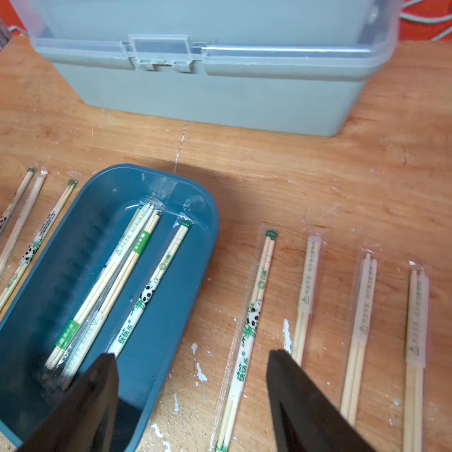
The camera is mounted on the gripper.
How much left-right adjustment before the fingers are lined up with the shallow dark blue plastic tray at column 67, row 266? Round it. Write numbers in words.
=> Left six inches
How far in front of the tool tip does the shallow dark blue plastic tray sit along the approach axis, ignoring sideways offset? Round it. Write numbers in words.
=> Seven inches
